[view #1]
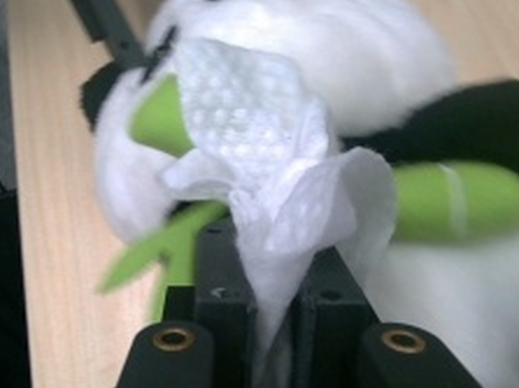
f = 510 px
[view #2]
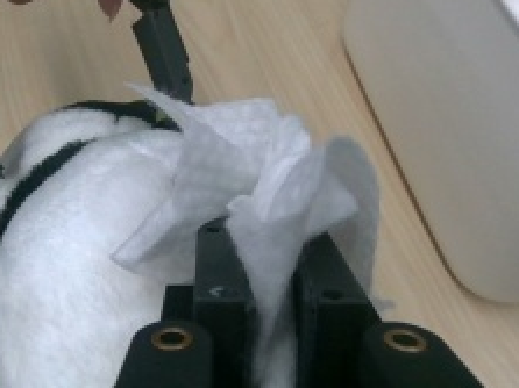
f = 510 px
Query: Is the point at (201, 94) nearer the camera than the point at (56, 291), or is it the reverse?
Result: the point at (56, 291)
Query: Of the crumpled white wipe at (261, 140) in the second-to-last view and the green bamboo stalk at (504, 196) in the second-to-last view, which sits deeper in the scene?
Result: the green bamboo stalk
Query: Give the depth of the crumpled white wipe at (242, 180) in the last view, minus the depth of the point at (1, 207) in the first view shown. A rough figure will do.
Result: -286 millimeters
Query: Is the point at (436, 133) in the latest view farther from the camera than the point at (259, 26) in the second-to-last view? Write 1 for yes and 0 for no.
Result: 1
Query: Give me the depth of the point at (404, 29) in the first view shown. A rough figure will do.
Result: 157 millimeters
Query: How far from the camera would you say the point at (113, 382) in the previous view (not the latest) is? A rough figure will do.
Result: 212 millimeters
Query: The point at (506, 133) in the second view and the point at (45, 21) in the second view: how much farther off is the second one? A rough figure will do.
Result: 141 millimeters
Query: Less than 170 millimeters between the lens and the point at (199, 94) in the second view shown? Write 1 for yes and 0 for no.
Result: 0
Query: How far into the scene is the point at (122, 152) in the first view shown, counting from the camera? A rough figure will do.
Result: 160 millimeters
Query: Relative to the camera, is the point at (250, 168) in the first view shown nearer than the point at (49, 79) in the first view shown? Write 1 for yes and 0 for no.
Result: 1
